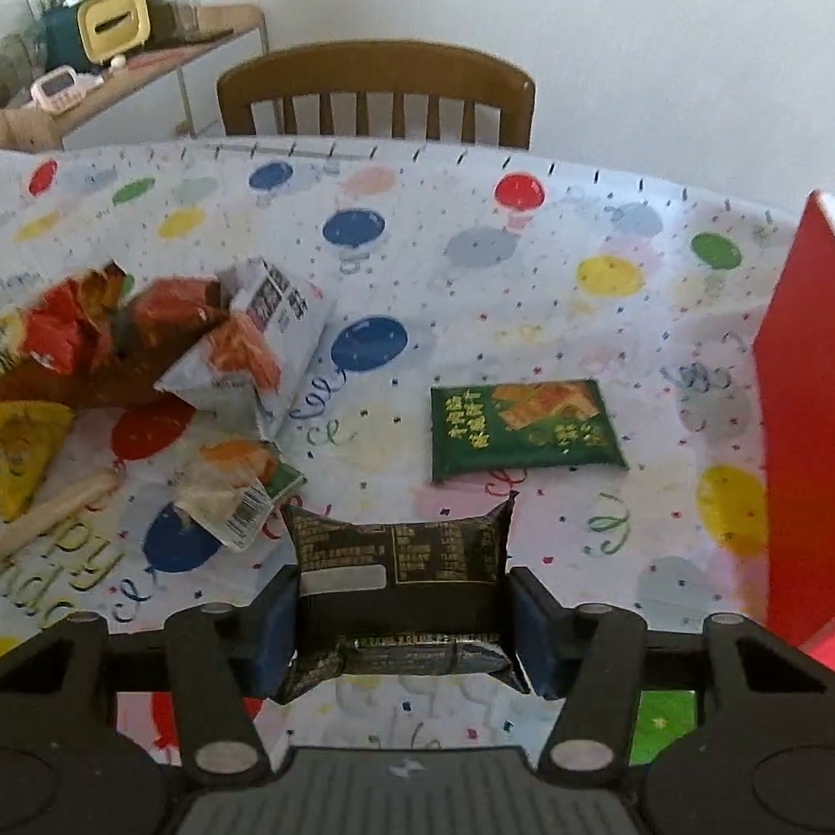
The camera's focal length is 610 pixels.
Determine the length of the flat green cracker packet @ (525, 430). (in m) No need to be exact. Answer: 0.08 meters.
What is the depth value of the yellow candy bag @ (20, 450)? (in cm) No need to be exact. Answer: 26 centimeters, roughly.
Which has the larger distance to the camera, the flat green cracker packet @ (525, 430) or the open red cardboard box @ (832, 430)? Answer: the flat green cracker packet
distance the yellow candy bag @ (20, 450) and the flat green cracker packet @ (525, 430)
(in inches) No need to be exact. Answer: About 10 inches apart.
